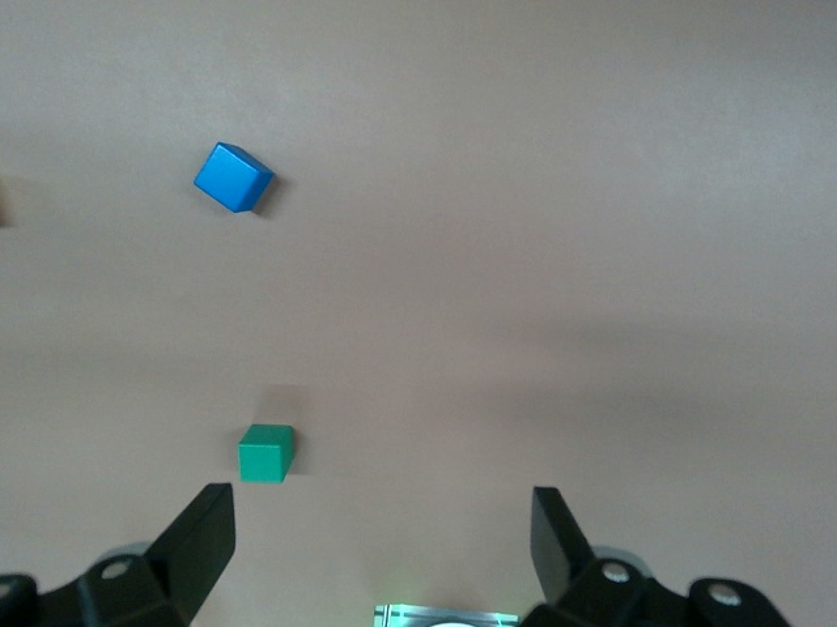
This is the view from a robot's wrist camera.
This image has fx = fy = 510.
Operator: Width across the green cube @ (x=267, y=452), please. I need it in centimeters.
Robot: 6.2 cm
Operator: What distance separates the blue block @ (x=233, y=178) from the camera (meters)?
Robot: 0.490 m
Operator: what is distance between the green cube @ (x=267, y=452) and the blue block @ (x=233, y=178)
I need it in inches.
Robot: 11.9 in
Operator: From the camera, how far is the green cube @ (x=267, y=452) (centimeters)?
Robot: 57.3 cm
